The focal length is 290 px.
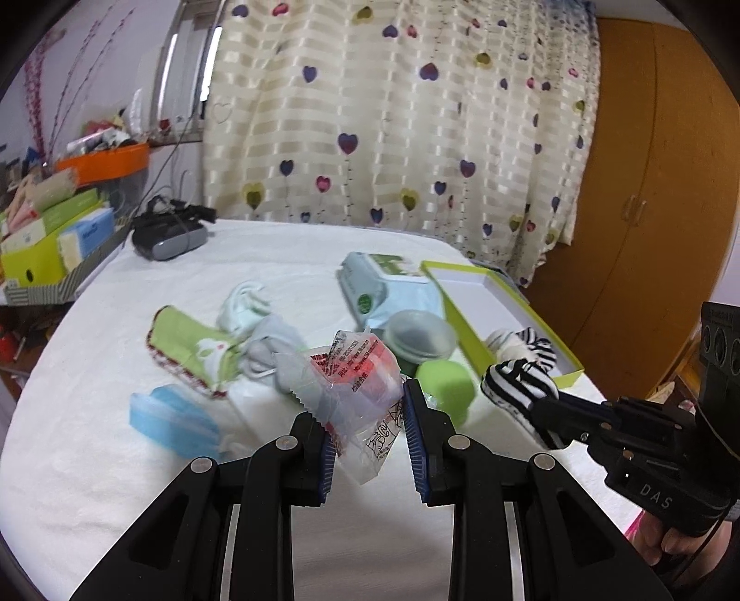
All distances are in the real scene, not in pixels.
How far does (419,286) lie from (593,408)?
0.234 meters

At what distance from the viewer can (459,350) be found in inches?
13.60

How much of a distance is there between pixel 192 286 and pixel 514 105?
1.071 meters

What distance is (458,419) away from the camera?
0.211 m

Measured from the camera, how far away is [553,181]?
832 millimetres

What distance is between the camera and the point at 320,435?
0.082 metres

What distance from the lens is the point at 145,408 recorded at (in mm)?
152

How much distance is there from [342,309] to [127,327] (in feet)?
0.934

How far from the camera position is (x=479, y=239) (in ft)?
3.276

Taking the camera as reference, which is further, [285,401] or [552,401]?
[285,401]

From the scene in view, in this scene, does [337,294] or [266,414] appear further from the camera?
[337,294]

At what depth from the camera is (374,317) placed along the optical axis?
12.02 inches

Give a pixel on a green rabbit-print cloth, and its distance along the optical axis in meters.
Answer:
(190,351), 0.210 meters

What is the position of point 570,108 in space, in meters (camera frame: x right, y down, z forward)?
(0.749, -0.766, 0.647)

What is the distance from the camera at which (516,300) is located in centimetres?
44.3

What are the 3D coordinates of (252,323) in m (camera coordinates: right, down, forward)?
(-0.117, 0.009, 0.269)

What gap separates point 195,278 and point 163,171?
0.559 meters

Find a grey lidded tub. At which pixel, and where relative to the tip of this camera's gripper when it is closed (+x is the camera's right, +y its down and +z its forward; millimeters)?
(422, 339), offset (48, -11, 127)

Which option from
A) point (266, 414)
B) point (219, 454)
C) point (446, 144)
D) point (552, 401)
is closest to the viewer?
point (552, 401)

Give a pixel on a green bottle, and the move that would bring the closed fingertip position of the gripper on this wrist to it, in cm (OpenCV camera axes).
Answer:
[446,388], offset (5.9, 2.2, 7.8)
